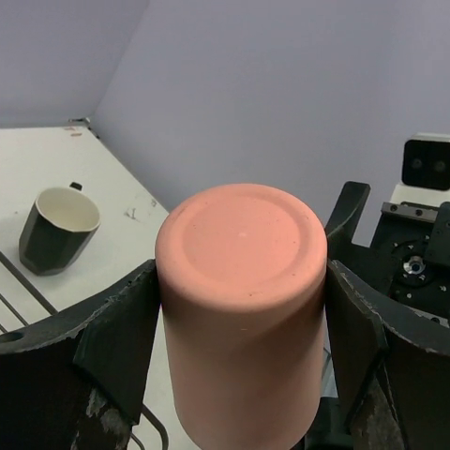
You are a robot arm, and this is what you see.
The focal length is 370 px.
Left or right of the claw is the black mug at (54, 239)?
Left
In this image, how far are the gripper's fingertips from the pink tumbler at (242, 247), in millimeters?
29 mm
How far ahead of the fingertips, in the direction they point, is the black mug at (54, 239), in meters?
0.22 m
